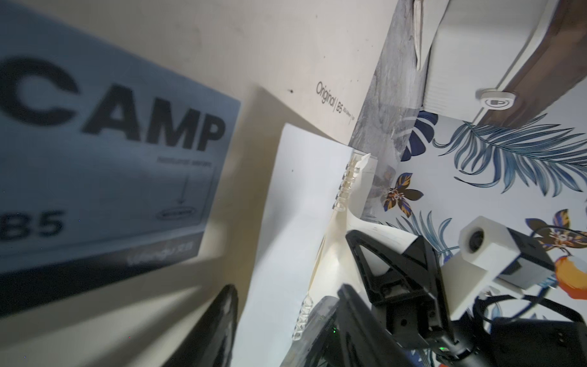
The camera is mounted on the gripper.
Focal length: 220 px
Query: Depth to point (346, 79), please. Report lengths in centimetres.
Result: 13.3 cm
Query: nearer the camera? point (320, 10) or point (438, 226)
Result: Point (320, 10)
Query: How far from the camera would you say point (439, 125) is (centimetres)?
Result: 65.1 cm
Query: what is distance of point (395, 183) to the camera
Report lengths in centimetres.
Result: 71.5 cm
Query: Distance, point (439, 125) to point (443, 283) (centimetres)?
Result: 58.5 cm
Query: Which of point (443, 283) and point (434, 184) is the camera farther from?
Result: Point (434, 184)
